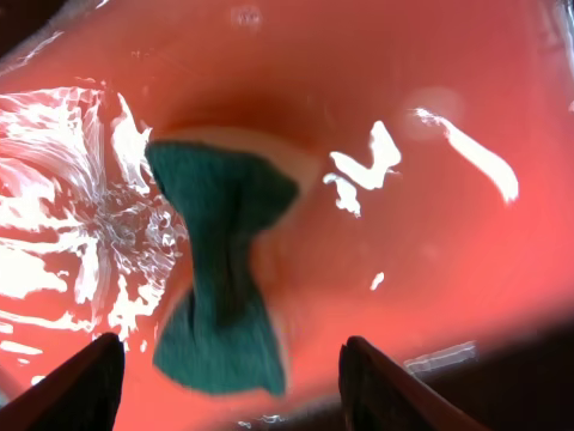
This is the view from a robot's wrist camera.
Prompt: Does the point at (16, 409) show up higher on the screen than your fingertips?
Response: no

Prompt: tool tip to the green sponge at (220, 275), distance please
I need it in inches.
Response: 1.3

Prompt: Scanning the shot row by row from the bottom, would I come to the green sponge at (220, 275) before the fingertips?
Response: no

